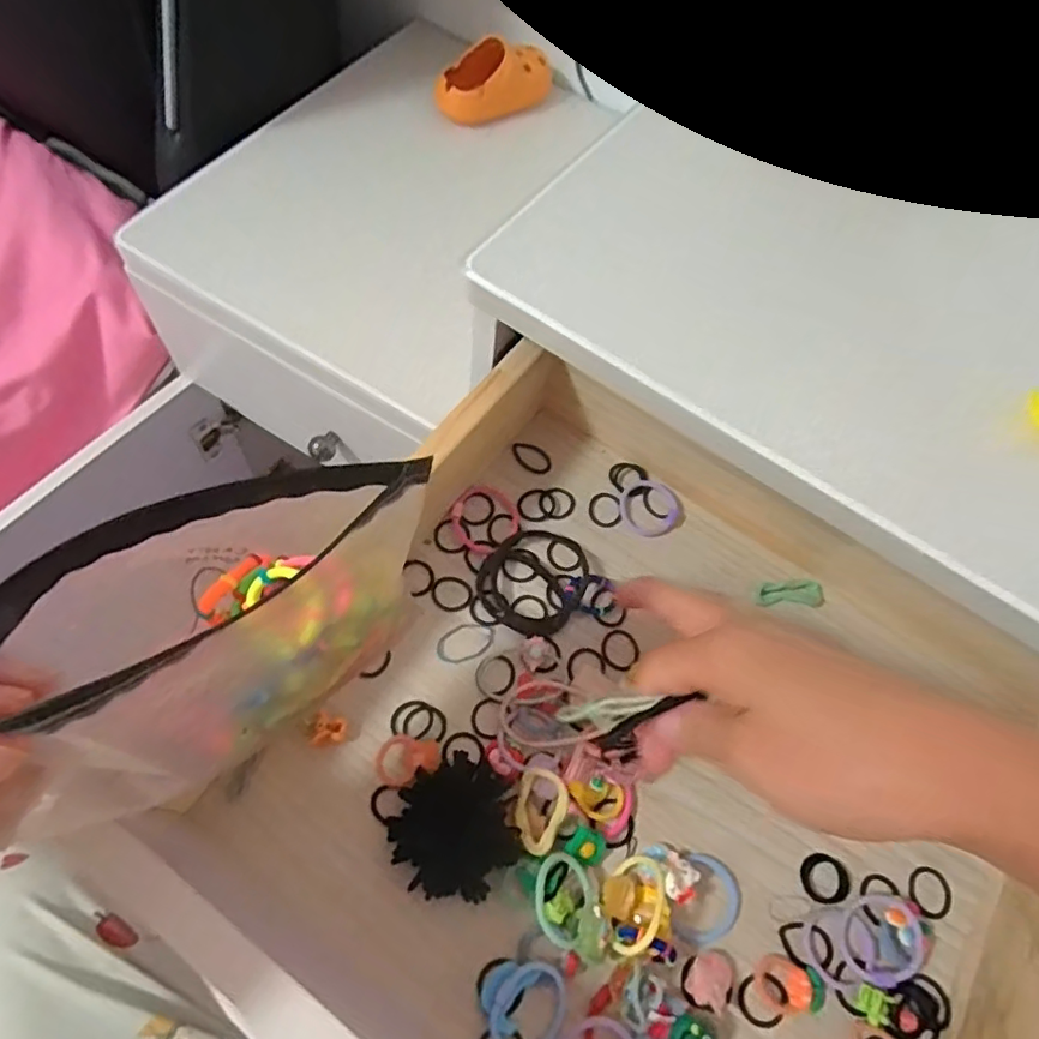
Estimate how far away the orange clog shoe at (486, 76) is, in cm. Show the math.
Opposite edges: (435, 81), (553, 81)
Actual size parallel to the image plane ≈ 10.5 cm
Size in the image = 553 - 435 = 118 px
Focal length ≈ 680 px
Depth = focal length × actual size / size in the image = 680 × 10.5 / 118 = 60.5 cm
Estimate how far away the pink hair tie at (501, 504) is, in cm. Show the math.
Opposite edges: (456, 538), (507, 498)
Actual size parallel to the image plane ≈ 3.6 cm
Size in the image = √((507 - 456)² + (538 - 498)²) = 65 px
Depth = focal length × actual size / size in the image = 680 × 3.6 / 65 = 37.7 cm
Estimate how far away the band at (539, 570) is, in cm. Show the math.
Opposite edges: (475, 582), (587, 582)
Actual size parallel to the image plane ≈ 6.0 cm
Size in the image = 587 - 475 = 112 px
Depth = focal length × actual size / size in the image = 680 × 6.0 / 112 = 36.4 cm
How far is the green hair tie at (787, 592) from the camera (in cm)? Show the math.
Opposite edges: (758, 592), (824, 595)
Actual size parallel to the image plane ≈ 3.7 cm
Size in the image = √((824 - 758)² + (595 - 592)²) = 66 px
Depth = focal length × actual size / size in the image = 680 × 3.7 / 66 = 38.1 cm
